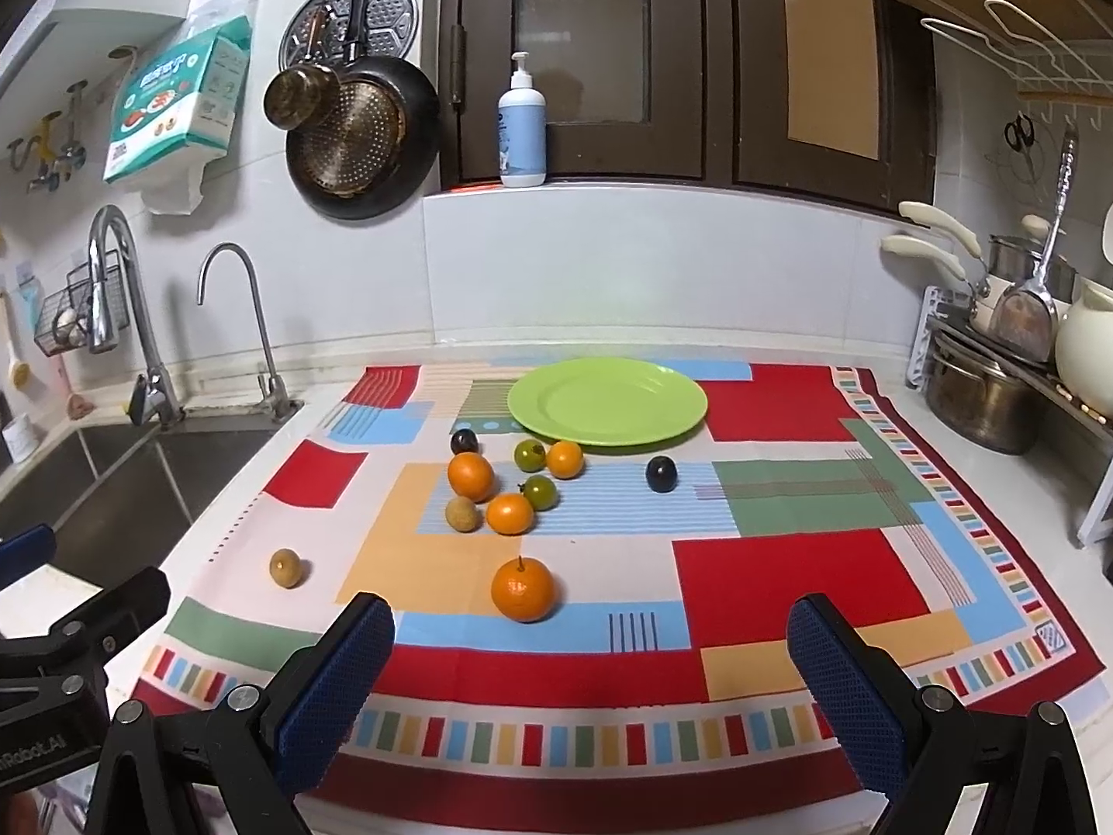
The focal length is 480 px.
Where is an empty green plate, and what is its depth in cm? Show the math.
Pixel: (606, 400)
Opposite edges: (506, 398), (707, 406)
Size in pixels = sqrt((707 - 506)**2 + (406 - 398)**2) = 201 px
True size ~ 22.0 cm
Depth = focal length * true size / size in pixels = 480 * 22.0 / 201 = 52.5 cm
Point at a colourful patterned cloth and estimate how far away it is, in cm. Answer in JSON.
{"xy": [786, 586], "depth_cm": 30.7}
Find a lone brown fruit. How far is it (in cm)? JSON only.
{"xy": [285, 567], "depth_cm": 28.7}
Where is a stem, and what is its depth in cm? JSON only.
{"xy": [520, 565], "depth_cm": 27.9}
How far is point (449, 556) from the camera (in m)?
0.34
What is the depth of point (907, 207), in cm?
45.8
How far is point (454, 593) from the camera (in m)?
0.30
